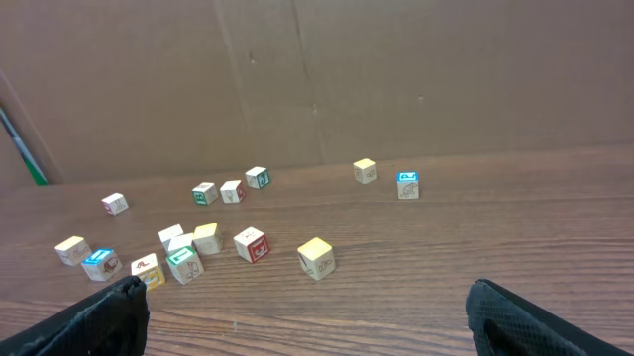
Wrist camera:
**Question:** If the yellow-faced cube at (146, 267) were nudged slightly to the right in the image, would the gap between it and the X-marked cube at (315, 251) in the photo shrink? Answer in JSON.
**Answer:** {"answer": "yes"}

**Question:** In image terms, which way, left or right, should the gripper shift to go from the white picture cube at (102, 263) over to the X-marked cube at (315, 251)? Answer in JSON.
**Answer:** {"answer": "right"}

